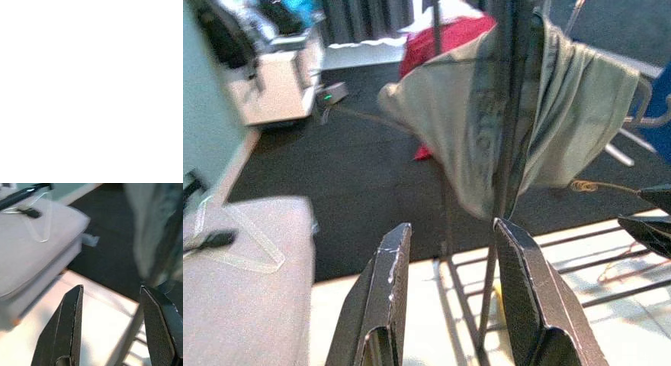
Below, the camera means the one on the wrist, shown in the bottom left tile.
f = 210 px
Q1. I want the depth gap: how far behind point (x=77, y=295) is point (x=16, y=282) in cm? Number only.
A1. 47

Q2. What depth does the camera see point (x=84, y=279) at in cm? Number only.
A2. 94

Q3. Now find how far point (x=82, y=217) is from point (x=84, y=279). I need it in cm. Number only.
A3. 28

